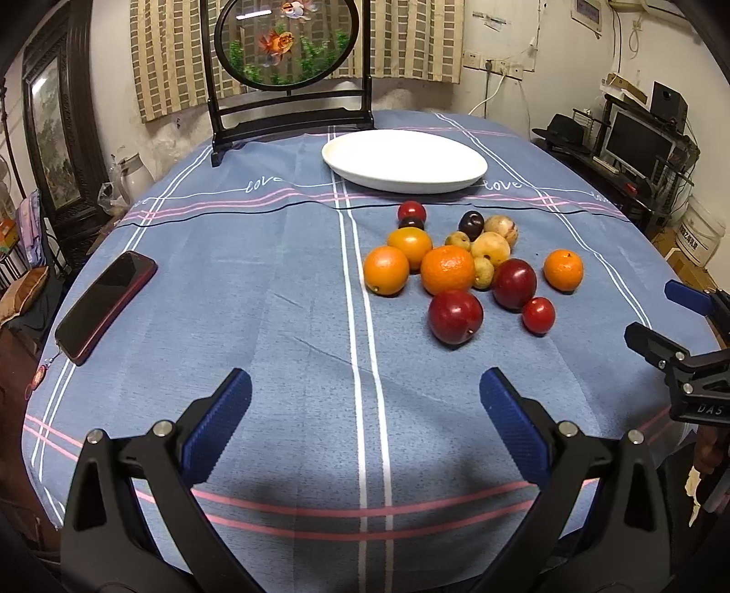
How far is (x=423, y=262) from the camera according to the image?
22.3 centimetres

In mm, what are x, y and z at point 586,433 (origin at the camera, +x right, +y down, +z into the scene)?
(157, 102, 132)

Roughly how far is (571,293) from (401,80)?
120.2 centimetres

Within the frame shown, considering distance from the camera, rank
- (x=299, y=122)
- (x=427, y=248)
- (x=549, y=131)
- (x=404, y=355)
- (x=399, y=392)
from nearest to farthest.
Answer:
(x=399, y=392) → (x=404, y=355) → (x=427, y=248) → (x=299, y=122) → (x=549, y=131)

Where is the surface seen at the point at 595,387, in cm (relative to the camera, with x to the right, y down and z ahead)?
(18.6, 7.9, 15.8)

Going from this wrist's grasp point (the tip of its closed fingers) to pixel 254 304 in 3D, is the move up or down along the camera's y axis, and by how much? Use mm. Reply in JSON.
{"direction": "up", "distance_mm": 22}

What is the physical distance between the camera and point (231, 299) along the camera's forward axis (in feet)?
0.742

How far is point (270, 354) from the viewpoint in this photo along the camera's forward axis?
0.187 m

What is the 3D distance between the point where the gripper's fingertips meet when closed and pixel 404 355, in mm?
70

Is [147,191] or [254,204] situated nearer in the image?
[254,204]

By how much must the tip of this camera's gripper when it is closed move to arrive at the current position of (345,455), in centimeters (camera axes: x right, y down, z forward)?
(-1.1, 5.8, 0.6)

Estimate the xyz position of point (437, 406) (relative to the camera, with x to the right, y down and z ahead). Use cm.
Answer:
(4.6, 7.4, 16.2)

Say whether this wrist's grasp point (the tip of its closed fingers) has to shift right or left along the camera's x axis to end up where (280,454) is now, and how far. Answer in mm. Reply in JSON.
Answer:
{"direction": "left", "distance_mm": 48}

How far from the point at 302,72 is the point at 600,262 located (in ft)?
2.070

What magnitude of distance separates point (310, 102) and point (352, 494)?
1.316 m

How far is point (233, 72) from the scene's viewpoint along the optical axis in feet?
1.336

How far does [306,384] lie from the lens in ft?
0.559

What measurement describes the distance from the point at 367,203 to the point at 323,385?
0.772ft

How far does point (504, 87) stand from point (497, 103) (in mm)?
98

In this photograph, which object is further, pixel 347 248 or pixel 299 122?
pixel 299 122

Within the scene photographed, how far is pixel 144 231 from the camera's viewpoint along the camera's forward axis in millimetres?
310

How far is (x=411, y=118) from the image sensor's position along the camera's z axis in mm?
627

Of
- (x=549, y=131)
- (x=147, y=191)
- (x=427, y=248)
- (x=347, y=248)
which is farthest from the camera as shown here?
(x=549, y=131)

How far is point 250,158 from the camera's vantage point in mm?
469

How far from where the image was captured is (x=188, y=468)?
0.054 metres

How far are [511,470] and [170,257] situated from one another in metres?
0.375

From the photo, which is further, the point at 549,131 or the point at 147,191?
the point at 549,131
